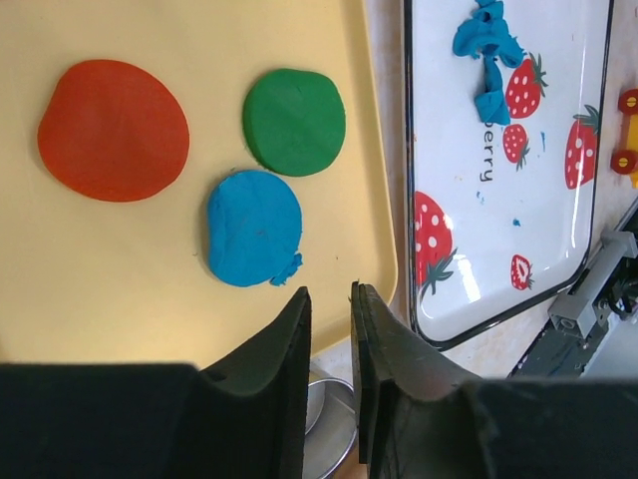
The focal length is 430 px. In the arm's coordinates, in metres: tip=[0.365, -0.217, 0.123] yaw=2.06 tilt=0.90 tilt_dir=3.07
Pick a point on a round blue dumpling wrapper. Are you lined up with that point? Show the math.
Round blue dumpling wrapper: at (254, 219)
Spot straight below the gripper: (232, 252)
Offset right in the picture ≈ 0.013 m
Offset up in the picture ≈ 0.017 m
Picture right, in the arm's axes = (cos(yaw), sin(yaw)) = (cos(2.06), sin(2.06)) = (-0.470, 0.883)
Picture up, in the arm's axes = (-sin(yaw), cos(yaw)) = (-0.883, -0.470)
Move = offset right × picture right + offset up × picture up = 0.013 × (-0.470, 0.883) + 0.017 × (-0.883, -0.470) = (-0.021, 0.003) m
New position = tip + move = (0.365, -0.217) + (-0.021, 0.003) = (0.344, -0.214) m
Length of the move = √((-0.021)² + 0.003²) = 0.021 m
Lined up (within 0.02 m)? 0.021 ≥ 0.02, so no
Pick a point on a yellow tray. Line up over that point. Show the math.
Yellow tray: at (76, 278)
Spot straight below the gripper: (232, 252)
Offset right in the picture ≈ -0.073 m
Offset up in the picture ≈ -0.005 m
Picture right, in the arm's axes = (cos(yaw), sin(yaw)) = (cos(2.06), sin(2.06)) = (-0.470, 0.883)
Picture up, in the arm's axes = (-sin(yaw), cos(yaw)) = (-0.883, -0.470)
Move = offset right × picture right + offset up × picture up = -0.073 × (-0.470, 0.883) + (-0.005) × (-0.883, -0.470) = (0.039, -0.062) m
New position = tip + move = (0.365, -0.217) + (0.039, -0.062) = (0.404, -0.279) m
Length of the move = √(0.039² + (-0.062)²) = 0.073 m
Already lined up (within 0.02 m)? 0.073 ≥ 0.02, so no
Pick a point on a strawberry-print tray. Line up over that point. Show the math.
Strawberry-print tray: at (501, 179)
Spot straight below the gripper: (232, 252)
Offset right in the picture ≈ 0.242 m
Offset up in the picture ≈ 0.040 m
Picture right, in the arm's axes = (cos(yaw), sin(yaw)) = (cos(2.06), sin(2.06)) = (-0.470, 0.883)
Picture up, in the arm's axes = (-sin(yaw), cos(yaw)) = (-0.883, -0.470)
Move = offset right × picture right + offset up × picture up = 0.242 × (-0.470, 0.883) + 0.040 × (-0.883, -0.470) = (-0.149, 0.195) m
New position = tip + move = (0.365, -0.217) + (-0.149, 0.195) = (0.216, -0.022) m
Length of the move = √((-0.149)² + 0.195²) = 0.245 m
Already lined up (within 0.02 m)? 0.245 ≥ 0.02, so no
